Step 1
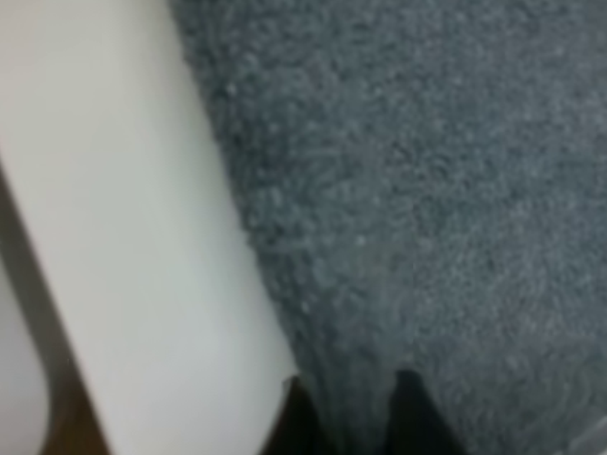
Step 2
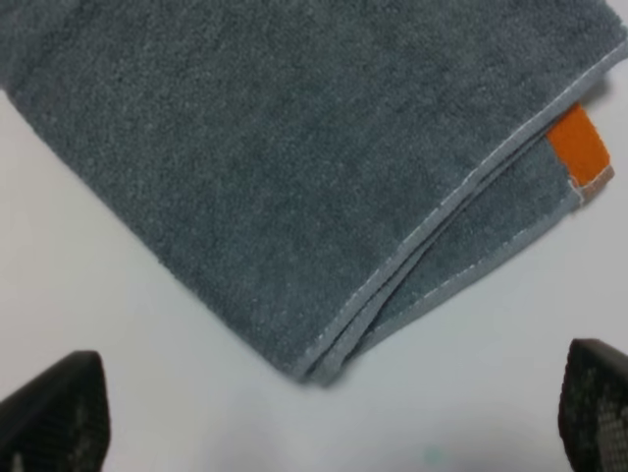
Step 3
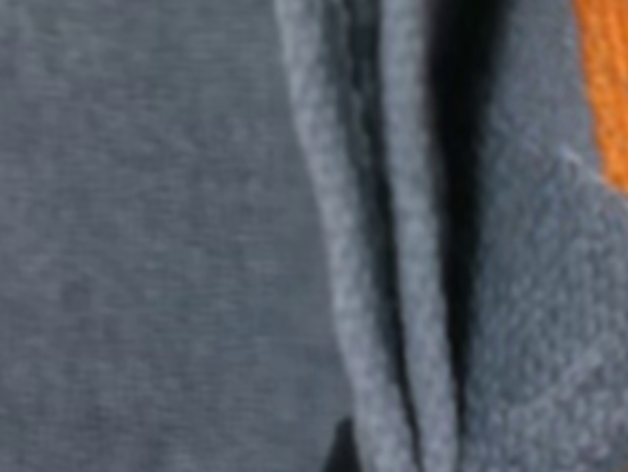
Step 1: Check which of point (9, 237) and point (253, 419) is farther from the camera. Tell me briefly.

That's point (9, 237).

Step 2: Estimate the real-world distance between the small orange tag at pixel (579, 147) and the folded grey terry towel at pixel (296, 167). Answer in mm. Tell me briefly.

Best guess: 112 millimetres.

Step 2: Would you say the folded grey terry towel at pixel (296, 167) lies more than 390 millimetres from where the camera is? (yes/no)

No

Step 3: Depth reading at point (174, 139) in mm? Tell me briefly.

Somewhere near 205 millimetres.

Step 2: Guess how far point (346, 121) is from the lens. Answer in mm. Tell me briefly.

The depth is 228 millimetres.

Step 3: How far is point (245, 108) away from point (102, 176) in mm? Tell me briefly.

About 29 millimetres, straight-line.

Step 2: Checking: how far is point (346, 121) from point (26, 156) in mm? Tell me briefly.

Approximately 126 millimetres.

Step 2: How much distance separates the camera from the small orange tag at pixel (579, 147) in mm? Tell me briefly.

Estimated at 235 millimetres.

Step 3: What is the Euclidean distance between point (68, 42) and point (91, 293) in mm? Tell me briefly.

My estimate is 45 millimetres.

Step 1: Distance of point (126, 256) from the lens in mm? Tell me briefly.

It's 177 millimetres away.

